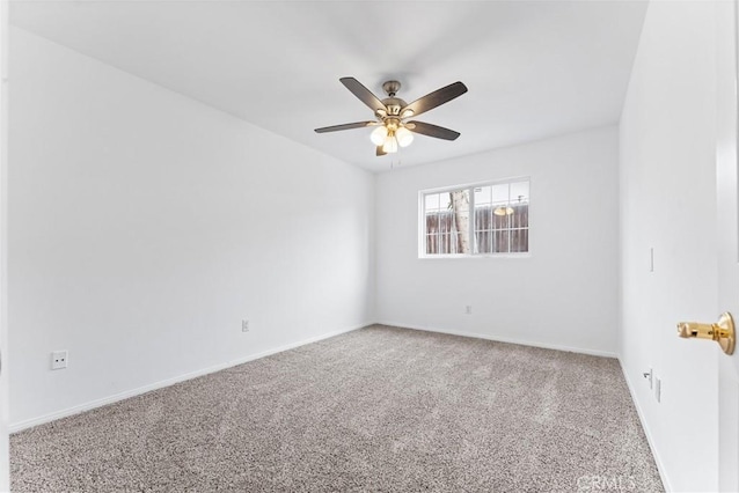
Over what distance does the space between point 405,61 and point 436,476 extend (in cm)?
247

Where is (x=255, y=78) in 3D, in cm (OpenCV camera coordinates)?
(-87, -129, 260)

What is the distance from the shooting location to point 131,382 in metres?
2.50

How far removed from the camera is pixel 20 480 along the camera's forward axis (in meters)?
1.56

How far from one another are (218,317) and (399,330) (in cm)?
246

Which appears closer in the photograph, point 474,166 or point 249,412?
point 249,412

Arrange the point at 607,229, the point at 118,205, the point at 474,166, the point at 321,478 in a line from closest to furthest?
the point at 321,478
the point at 118,205
the point at 607,229
the point at 474,166

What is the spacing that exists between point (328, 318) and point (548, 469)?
10.1 feet

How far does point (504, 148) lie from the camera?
4.17 meters

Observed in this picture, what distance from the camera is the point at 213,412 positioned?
87.9 inches

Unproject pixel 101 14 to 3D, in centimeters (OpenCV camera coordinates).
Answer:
(-152, -132, 193)

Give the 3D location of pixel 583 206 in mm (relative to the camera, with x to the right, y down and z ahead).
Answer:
(2287, -426, 3646)

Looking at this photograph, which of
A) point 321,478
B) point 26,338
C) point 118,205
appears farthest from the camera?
point 118,205

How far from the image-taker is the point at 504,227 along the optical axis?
14.1ft

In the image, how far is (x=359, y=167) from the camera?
4.99 m

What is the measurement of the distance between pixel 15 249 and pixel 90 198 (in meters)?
0.50

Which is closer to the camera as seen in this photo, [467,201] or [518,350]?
[518,350]

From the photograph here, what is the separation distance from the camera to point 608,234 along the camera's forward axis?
350 cm

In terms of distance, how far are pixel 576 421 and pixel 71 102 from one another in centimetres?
381

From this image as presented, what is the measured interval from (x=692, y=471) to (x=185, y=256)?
10.6 feet

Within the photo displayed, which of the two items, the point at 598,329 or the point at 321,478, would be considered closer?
the point at 321,478

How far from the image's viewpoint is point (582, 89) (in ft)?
9.02

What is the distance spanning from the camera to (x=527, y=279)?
3991mm
